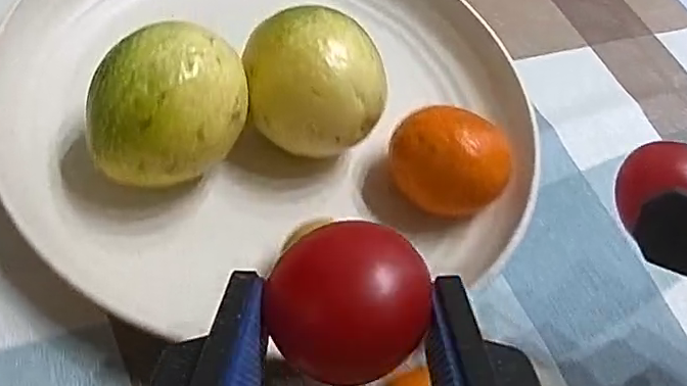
Which is nearest the camera out of the plate and the red tomato at (349, 293)?
the red tomato
How much is the width of the red tomato at (349, 293)? Answer in inches.
1.2 inches
How far do you reckon the red tomato at (349, 293) is from the plate at (155, 256)? Answer in inches.
3.9 inches
Not the length, the width: how wide is the orange at (451, 155)? Answer in inches.
1.6 inches
Give me the depth of the orange at (451, 155). Answer in inches.
7.7 inches
